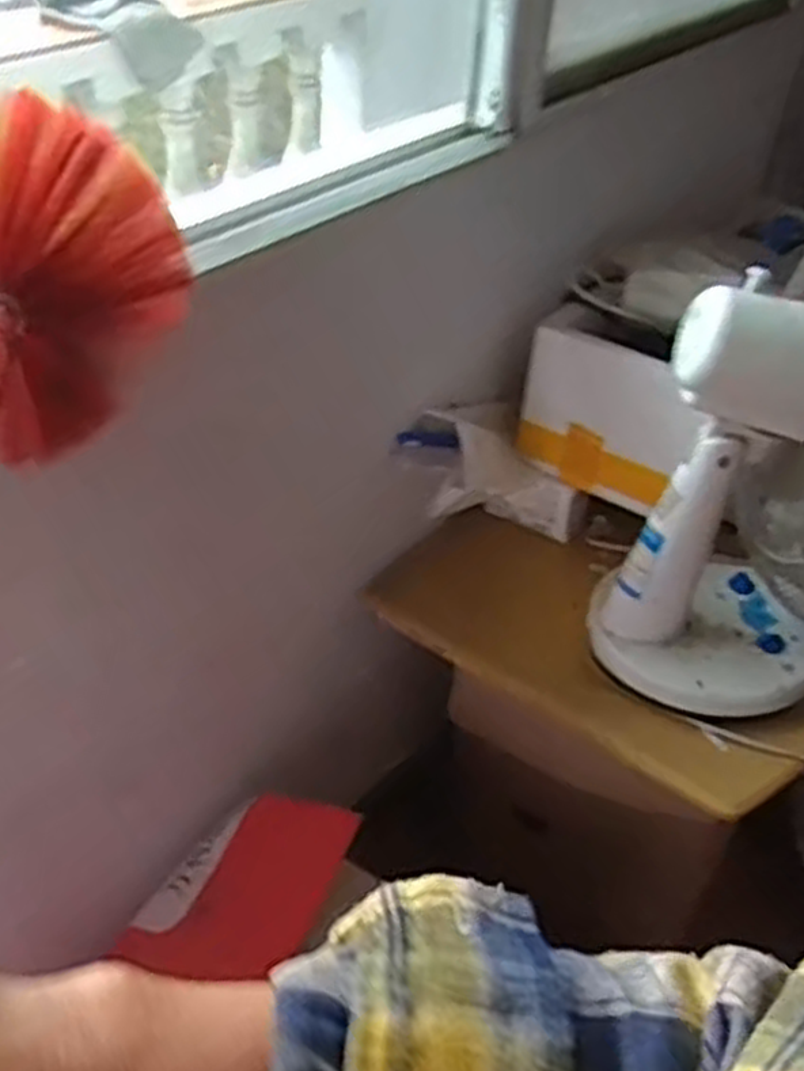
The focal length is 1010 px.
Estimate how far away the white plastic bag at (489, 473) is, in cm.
119.3
